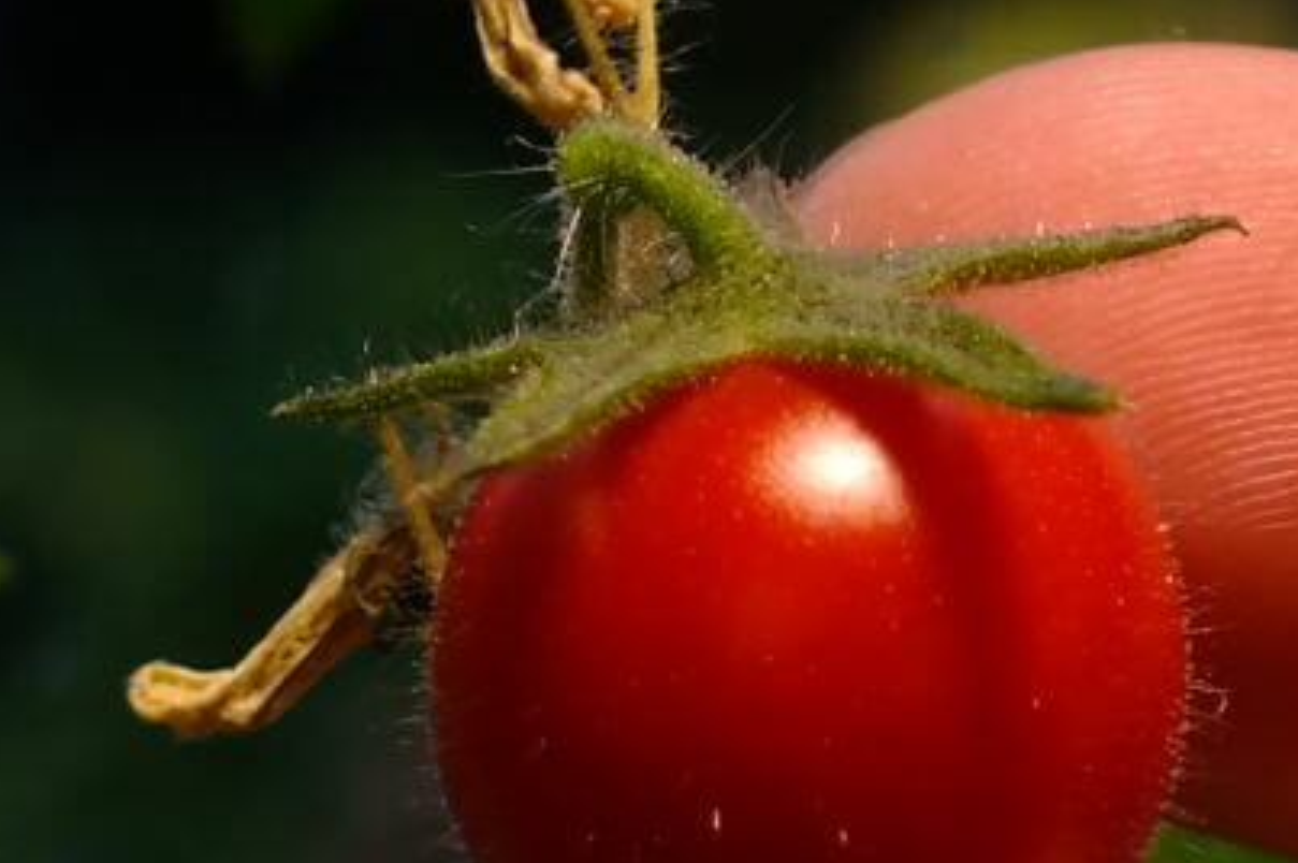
Can you tell how far the green calyx at (726, 307) is from the camera? Don't use digits. Five inches
Is the red tomato at (810, 706) nearer than 2 inches to the camera or not? True or false? False
From this vantage point, how far off is the spot at (623, 774)? Don't use digits. Five inches
From where this photo was taken, how far away is the spot at (578, 751)? Don't use digits. Five inches
Can you tell how far the spot at (710, 687) is from the camera? Don't use digits. Five inches
What's the camera depth reading for the spot at (597, 761)? Don't use digits. Five inches
